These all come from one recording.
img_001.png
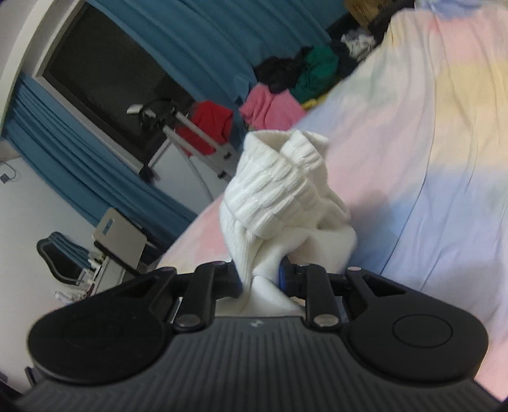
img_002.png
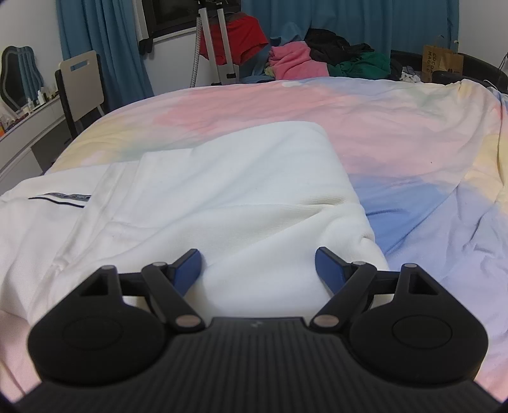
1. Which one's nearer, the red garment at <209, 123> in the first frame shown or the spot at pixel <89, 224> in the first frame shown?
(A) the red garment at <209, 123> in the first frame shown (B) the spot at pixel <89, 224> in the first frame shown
A
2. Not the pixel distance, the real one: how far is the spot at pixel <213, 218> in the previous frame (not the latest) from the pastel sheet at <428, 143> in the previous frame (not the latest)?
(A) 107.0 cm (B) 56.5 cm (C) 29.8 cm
B
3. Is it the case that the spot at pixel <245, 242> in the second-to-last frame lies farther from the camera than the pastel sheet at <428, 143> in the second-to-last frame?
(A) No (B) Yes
A
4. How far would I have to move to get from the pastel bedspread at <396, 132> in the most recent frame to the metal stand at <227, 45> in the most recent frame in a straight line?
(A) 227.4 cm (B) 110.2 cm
B
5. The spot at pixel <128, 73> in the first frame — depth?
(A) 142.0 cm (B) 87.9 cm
A
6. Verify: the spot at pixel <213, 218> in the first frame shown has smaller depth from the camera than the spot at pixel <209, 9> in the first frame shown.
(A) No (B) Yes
B
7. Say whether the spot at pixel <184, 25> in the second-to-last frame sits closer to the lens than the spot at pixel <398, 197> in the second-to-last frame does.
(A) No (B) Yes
A
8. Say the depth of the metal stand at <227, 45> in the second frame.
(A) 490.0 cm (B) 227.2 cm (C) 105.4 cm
C
